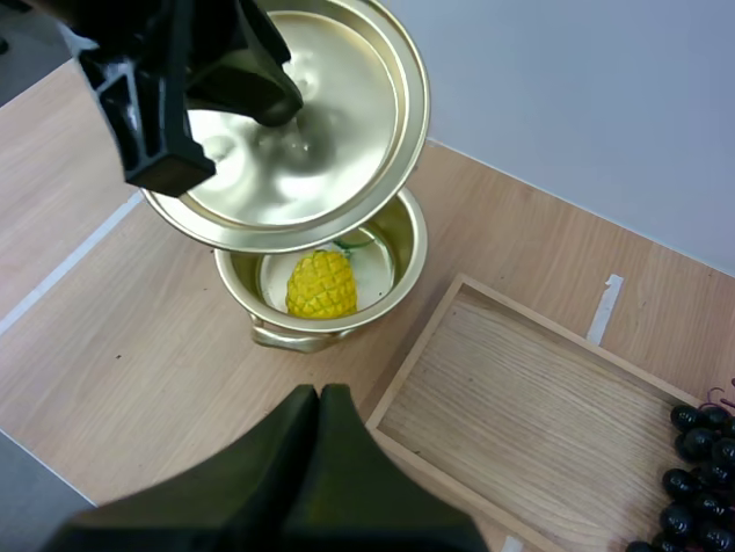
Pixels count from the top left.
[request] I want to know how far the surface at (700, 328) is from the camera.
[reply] 0.396 metres
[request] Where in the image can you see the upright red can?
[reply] This image doesn't seem to have an upright red can in it.
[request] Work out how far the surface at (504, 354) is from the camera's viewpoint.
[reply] 0.374 metres
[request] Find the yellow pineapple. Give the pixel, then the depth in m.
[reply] (319, 284), 0.346 metres
